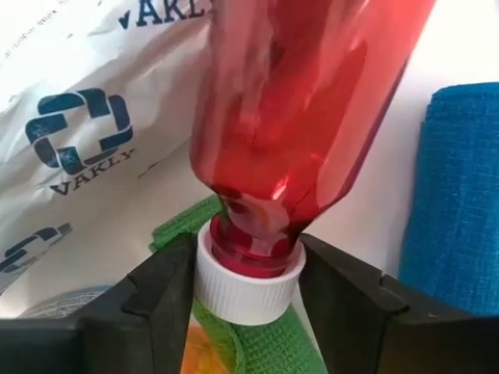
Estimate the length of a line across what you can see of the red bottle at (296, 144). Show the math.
Physical span ≈ 3.7 cm
Opposite edges: (201, 102), (357, 172)
Span in pixels = √((357 − 201)² + (172 − 102)²) = 171 px
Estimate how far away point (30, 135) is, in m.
0.087
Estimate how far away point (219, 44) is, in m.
0.069
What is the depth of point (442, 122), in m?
0.121
